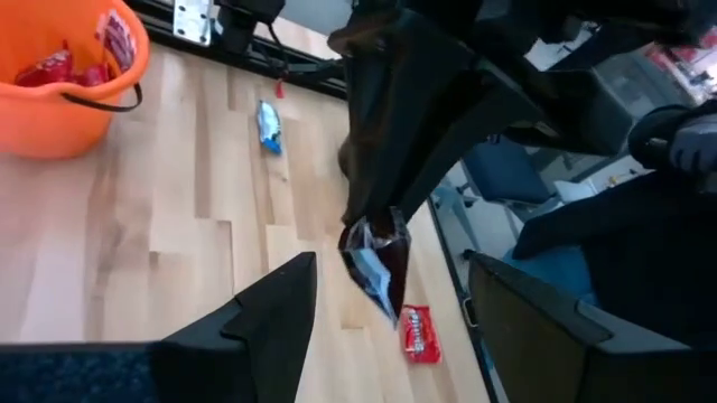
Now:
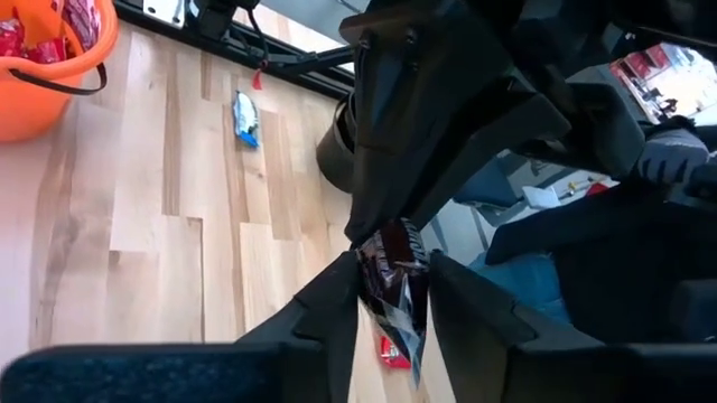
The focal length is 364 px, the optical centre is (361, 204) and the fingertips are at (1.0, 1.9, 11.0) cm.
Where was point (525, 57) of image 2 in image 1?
[492, 51]
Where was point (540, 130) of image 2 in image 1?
[515, 117]
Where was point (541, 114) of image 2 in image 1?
[512, 102]
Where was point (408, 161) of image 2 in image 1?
[389, 150]
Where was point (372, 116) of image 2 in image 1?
[361, 117]
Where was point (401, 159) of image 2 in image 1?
[382, 148]
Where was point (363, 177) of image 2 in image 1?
[355, 172]
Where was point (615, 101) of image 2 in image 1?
[595, 85]
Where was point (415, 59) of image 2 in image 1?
[391, 63]
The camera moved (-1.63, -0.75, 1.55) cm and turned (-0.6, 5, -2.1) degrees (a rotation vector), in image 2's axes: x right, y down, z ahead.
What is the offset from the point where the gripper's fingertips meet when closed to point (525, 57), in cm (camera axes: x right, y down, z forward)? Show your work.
Match in image 1: (492, 51)
Lens distortion: small
With the camera's turn undone = (492, 51) rotated by (0.6, -5, 2.1) degrees = (463, 55)
Disparity in x = 463 - 525 = -62 px
Pixels from centre = 463 - 361 = 102 px
Depth = (focal length * move right - pixels from centre * move ahead) / disparity = (364 * (-1.63) - 102 * 1.55) / (-62) = (-593.32 - 158.1) / (-62) = -751.42 / (-62) = 12.1 cm
Right of the camera = (x - centre x) * depth / focal length = (525 - 361) * 12.1 / 364 = 5.5 cm
Down from the camera = (y - centre y) * depth / focal length = (57 - 204) * 12.1 / 364 = -4.9 cm
Offset = (right, down, depth) - fingertips = (5.5, -4.9, 12.1) - (1.0, 1.9, 11.0) = (4.5, -6.8, 1.1) cm
Would closing now pinch that exact spot? no
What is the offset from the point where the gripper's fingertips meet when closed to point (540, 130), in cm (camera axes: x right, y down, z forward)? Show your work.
Match in image 1: (515, 117)
Lens distortion: small
With the camera's turn undone = (515, 117) rotated by (0.6, -5, 2.1) degrees = (482, 121)
Disparity in x = 482 - 540 = -58 px
Pixels from centre = 482 - 361 = 121 px
Depth = (focal length * move right - pixels from centre * move ahead) / disparity = (364 * (-1.63) - 121 * 1.55) / (-58) = (-593.32 - 187.55) / (-58) = -780.87 / (-58) = 13.5 cm
Right of the camera = (x - centre x) * depth / focal length = (540 - 361) * 13.5 / 364 = 6.6 cm
Down from the camera = (y - centre y) * depth / focal length = (130 - 204) * 13.5 / 364 = -2.7 cm
Offset = (right, down, depth) - fingertips = (6.6, -2.7, 13.5) - (1.0, 1.9, 11.0) = (5.6, -4.6, 2.5) cm
Would closing now pinch that exact spot? no
